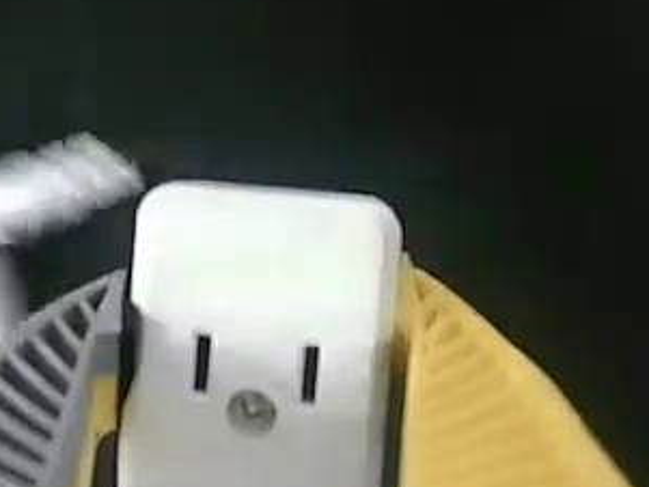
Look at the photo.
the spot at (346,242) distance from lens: 0.123 m
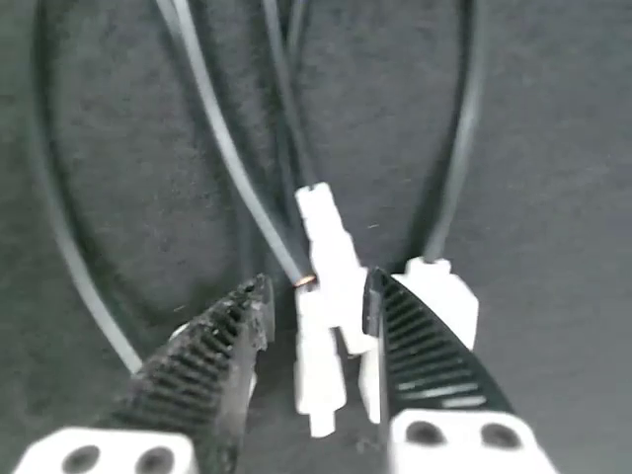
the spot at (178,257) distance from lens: 0.141 m
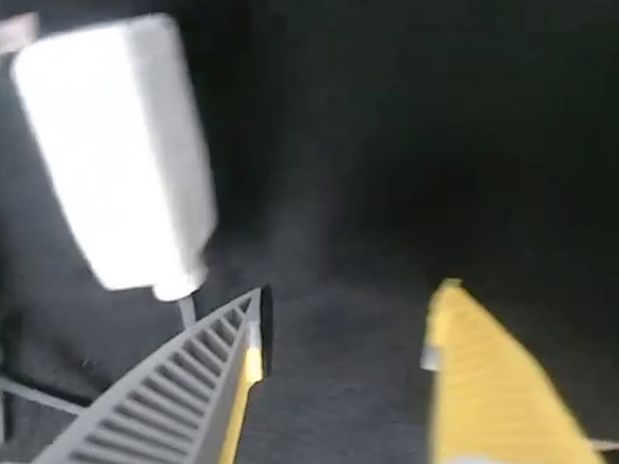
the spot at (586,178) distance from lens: 0.125 m
